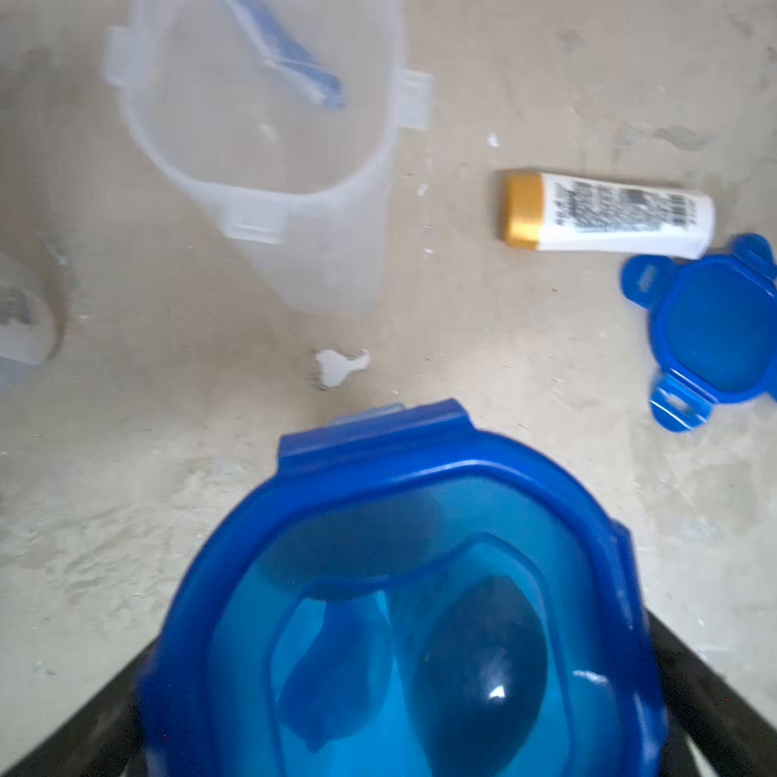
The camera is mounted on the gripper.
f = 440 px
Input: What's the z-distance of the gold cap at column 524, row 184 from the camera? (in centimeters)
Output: 25 cm, roughly.
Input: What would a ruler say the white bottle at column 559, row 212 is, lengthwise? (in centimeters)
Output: It comes to about 12 cm.
